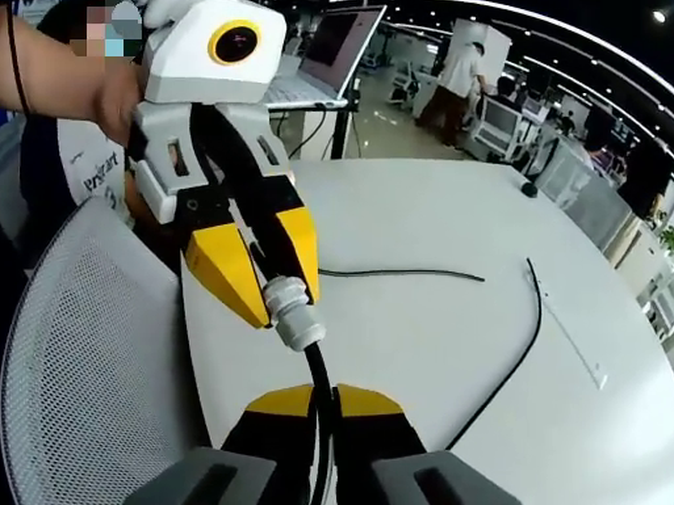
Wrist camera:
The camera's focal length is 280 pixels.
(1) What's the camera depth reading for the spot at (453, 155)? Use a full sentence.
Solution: The spot at (453, 155) sits 2.965 metres from the camera.
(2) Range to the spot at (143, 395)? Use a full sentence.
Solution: Looking through the camera, the spot at (143, 395) is about 0.194 metres away.
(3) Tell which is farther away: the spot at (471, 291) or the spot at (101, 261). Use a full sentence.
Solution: When the spot at (471, 291) and the spot at (101, 261) are compared by camera distance, the farther is the spot at (471, 291).
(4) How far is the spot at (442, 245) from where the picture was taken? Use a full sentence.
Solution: The spot at (442, 245) sits 0.484 metres from the camera.
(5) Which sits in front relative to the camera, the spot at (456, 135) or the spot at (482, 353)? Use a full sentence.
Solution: Of the spot at (456, 135) and the spot at (482, 353), the one in front from the camera's view is the spot at (482, 353).
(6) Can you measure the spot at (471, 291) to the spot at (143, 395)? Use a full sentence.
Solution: A straight line from the spot at (471, 291) to the spot at (143, 395) would be 0.464 metres long.
